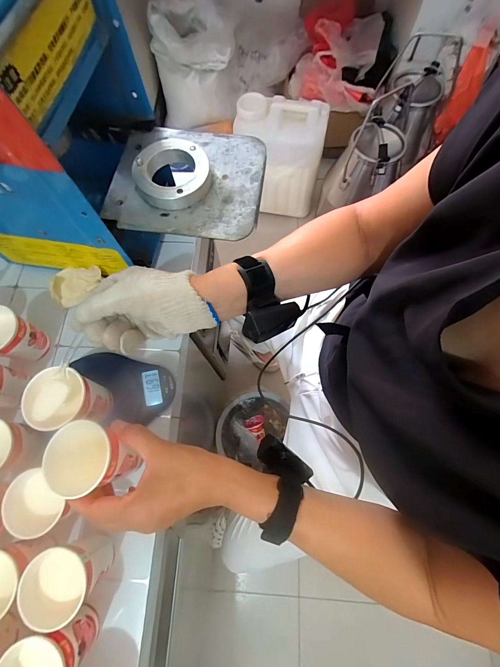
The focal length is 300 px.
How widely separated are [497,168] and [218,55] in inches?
65.03

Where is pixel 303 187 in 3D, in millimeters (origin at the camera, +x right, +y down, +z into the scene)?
(230, -628, 1274)

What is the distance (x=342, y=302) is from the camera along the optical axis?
552 millimetres

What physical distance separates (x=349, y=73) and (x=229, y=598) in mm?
2071

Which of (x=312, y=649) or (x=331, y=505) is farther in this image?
(x=312, y=649)

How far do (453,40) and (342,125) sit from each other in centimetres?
43.6

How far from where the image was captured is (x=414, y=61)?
1101 mm

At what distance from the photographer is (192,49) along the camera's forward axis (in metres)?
1.36

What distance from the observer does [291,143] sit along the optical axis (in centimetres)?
112.0

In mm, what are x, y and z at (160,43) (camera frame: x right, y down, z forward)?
(-428, -1382, 1407)

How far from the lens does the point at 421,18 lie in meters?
1.01

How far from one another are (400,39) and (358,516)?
6.057 ft

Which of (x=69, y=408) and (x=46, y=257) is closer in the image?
(x=69, y=408)

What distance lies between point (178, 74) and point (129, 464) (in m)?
1.82

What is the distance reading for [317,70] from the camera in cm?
129.1

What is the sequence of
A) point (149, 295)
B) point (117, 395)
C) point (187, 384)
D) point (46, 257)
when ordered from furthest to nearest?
point (187, 384), point (46, 257), point (117, 395), point (149, 295)

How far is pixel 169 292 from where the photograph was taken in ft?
0.99

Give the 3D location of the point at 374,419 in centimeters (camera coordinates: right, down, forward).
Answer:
(11.4, 7.8, 27.1)

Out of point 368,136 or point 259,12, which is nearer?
point 368,136

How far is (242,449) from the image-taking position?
3.037ft

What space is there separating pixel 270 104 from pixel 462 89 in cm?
73.4

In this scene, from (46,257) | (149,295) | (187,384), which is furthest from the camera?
(187,384)

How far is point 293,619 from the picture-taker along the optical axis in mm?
1050
